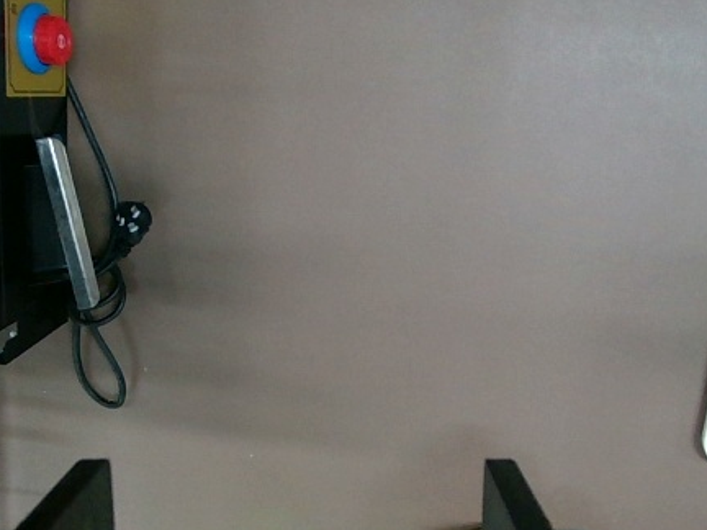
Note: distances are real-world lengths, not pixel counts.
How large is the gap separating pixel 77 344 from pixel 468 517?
447 mm

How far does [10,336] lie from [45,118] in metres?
0.191

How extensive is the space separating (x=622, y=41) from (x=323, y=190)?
0.988ft

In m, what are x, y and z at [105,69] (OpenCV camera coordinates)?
(-0.232, -0.183, 0.590)

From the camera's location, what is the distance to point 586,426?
0.640m

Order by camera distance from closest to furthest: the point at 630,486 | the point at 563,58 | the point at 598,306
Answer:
the point at 563,58 → the point at 598,306 → the point at 630,486

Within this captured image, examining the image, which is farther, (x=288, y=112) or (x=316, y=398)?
(x=316, y=398)

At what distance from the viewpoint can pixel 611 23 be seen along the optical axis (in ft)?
1.795

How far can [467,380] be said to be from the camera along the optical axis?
0.638m

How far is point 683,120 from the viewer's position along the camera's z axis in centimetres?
56.1

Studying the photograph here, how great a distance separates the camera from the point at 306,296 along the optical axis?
630 mm

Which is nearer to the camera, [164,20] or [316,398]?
[164,20]

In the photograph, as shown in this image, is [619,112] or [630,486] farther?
[630,486]

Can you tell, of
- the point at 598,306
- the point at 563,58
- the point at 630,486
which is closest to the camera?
the point at 563,58

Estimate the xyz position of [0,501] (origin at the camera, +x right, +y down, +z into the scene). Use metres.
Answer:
(-0.394, 0.264, 0.723)

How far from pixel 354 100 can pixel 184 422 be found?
37.7cm

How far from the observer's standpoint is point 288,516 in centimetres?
69.1

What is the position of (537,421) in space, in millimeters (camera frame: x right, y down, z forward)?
(186, 158, 642)

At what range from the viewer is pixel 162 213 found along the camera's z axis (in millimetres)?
621

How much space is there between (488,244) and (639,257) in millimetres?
143

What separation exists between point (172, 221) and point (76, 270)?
10.7 cm

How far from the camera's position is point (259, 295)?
63.3 centimetres

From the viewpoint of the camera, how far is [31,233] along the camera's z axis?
1.757ft
